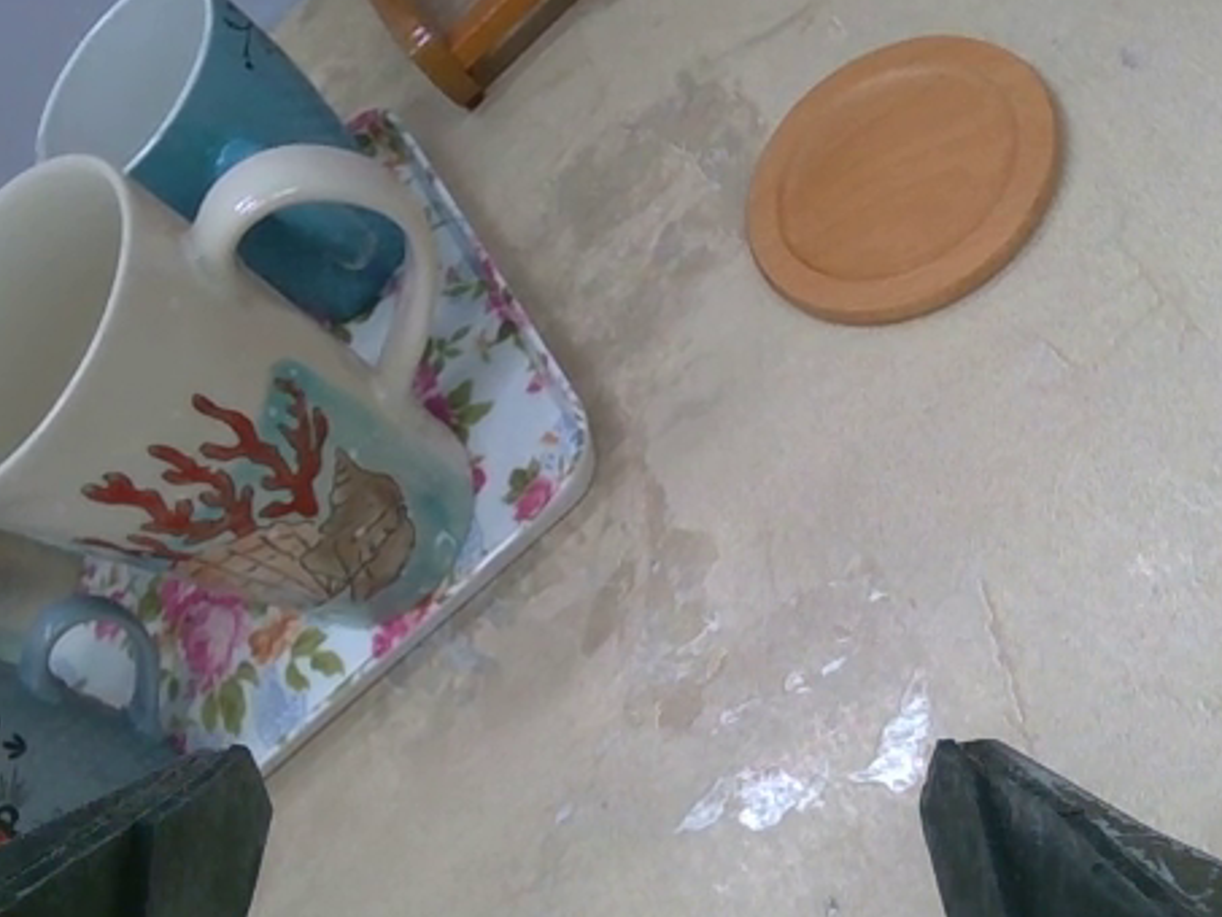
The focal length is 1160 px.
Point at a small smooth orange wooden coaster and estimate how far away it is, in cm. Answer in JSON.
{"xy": [899, 198], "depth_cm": 32.0}
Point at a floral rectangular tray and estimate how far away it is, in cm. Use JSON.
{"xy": [265, 667], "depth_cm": 39.1}
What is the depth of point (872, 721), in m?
0.283
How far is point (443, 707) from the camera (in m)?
0.352
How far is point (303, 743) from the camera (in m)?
0.370
